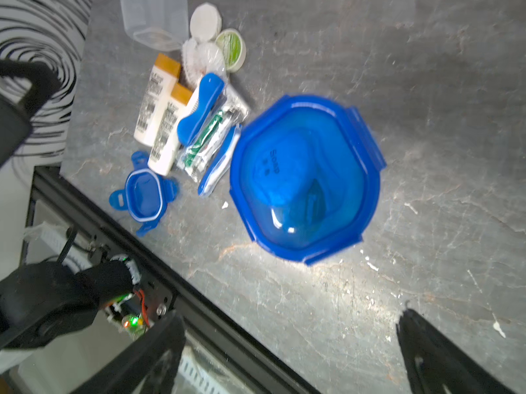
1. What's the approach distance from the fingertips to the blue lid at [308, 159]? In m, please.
approximately 0.051 m
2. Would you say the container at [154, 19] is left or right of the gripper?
left
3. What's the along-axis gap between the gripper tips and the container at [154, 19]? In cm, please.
approximately 26.3 cm
